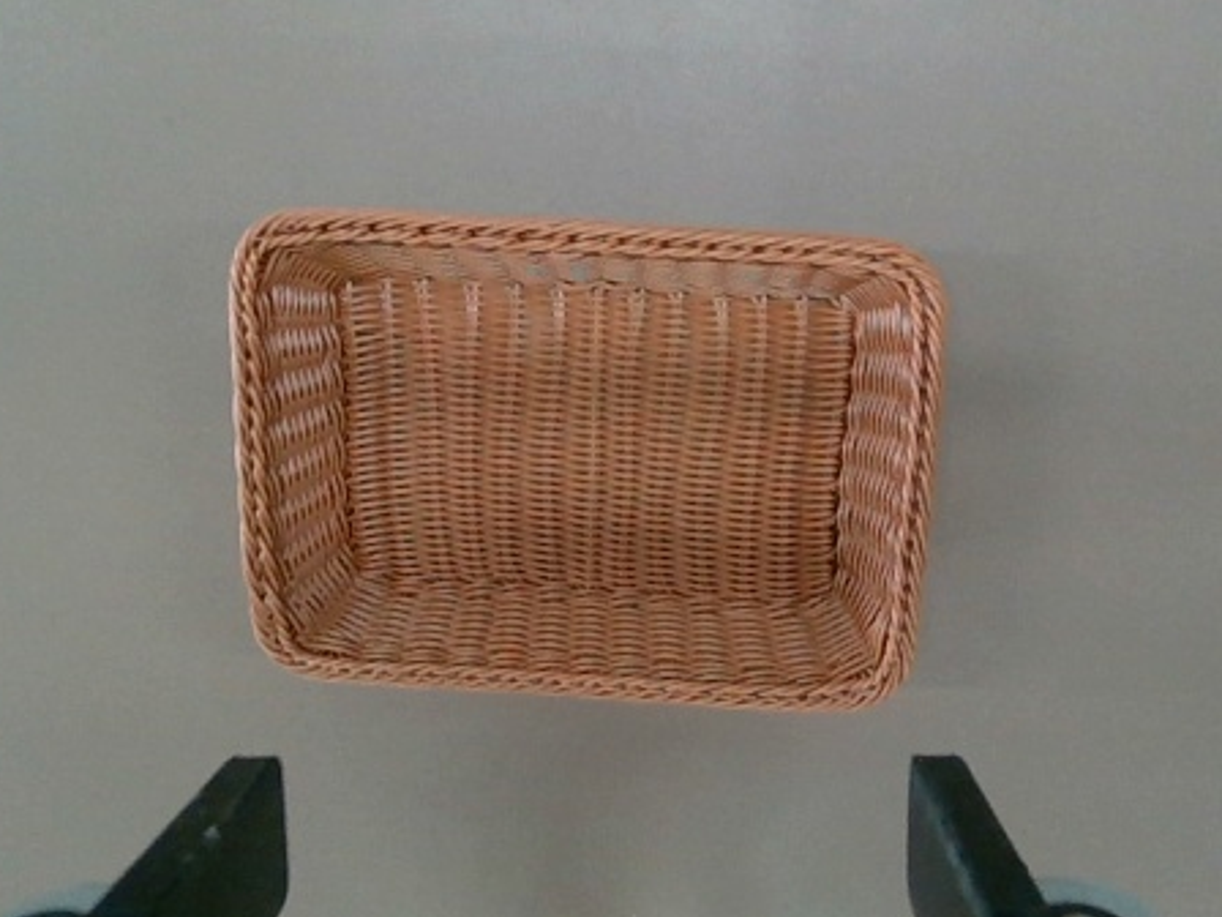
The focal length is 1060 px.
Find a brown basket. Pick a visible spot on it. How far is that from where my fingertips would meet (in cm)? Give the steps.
Where the fingertips would meet: pixel (599, 780), depth ≈ 16.4 cm
Brown basket: pixel (557, 457), depth ≈ 57.9 cm
Forward = object depth - fingertip depth = 57.9 - 16.4 = 41.5 cm
Right of the fingertips ≈ -4.9 cm
Down from the fingertips ≈ -2.0 cm
Distance = √(forward² + right² + down²) = √(41.5² + (-4.9)² + (-2.0)²) = 41.8 cm
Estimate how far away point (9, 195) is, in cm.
56.5
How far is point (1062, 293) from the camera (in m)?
0.559
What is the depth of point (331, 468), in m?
0.575
